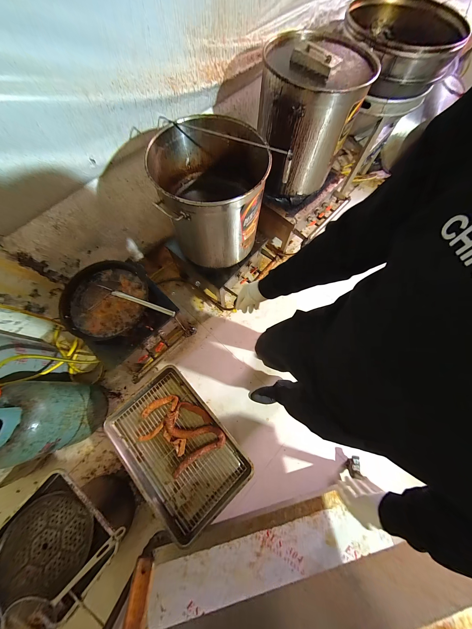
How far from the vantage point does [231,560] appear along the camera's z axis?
906mm

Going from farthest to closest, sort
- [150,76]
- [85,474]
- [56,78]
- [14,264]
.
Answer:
[85,474] > [14,264] > [150,76] > [56,78]

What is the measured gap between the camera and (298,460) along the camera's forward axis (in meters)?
1.199

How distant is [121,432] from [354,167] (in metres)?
2.296

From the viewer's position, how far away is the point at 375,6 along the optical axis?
3.934 feet

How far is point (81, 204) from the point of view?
1.020m

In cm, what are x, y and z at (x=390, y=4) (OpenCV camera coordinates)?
(92.3, -184.9, 122.1)

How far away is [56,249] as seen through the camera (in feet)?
3.549

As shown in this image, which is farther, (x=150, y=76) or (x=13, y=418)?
(x=150, y=76)

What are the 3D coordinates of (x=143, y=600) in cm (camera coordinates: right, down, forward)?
(-19.5, 60.2, 43.2)

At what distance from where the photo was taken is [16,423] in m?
0.761

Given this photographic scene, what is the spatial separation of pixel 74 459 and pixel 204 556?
0.861 m

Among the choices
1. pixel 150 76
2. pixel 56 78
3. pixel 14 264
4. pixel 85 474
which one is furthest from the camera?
pixel 85 474

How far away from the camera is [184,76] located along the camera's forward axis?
0.952m

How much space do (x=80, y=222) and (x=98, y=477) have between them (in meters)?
1.384

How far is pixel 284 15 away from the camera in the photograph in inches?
45.65

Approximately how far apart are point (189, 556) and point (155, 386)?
0.777 metres

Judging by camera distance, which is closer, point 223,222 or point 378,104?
point 223,222

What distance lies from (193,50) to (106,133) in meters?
0.554

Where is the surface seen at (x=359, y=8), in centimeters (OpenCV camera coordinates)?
(69.2, -171.6, 115.0)

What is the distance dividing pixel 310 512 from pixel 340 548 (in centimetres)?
18.6

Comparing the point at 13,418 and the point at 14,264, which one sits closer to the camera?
the point at 13,418

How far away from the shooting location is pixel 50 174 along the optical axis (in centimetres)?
84.7
